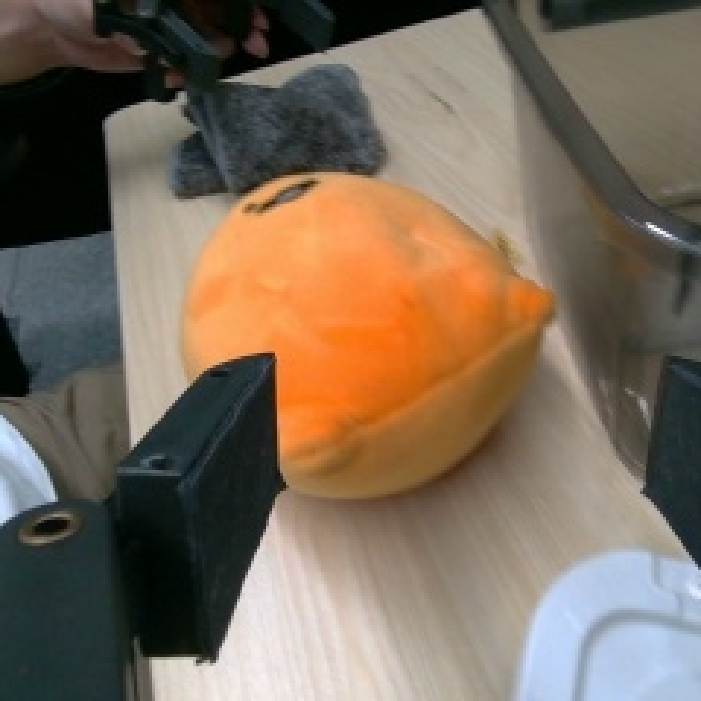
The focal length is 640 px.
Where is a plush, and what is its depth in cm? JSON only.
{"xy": [349, 281], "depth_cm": 20.3}
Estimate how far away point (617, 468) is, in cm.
25.2
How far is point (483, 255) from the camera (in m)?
0.227
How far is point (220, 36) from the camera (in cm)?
42.3
